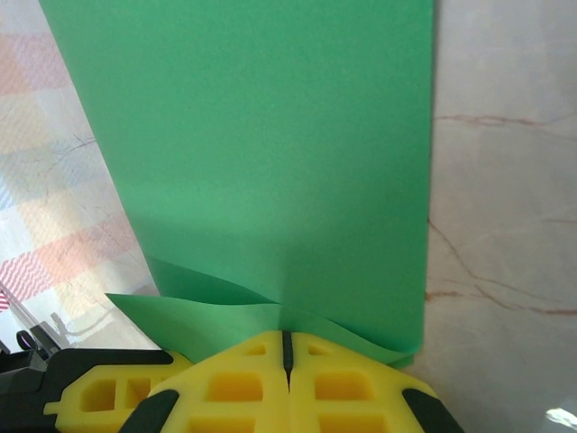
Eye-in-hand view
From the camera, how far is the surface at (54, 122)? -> Estimated at 5.5 in.
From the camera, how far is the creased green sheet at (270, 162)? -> Estimated at 2.8 in.
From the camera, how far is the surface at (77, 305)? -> Estimated at 10.1 in.
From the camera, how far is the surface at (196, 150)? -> Estimated at 3.3 in.
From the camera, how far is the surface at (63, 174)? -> Estimated at 6.2 in.
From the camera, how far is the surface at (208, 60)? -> Estimated at 2.8 in.
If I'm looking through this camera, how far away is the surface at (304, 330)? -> Roughly 3.4 in from the viewpoint.
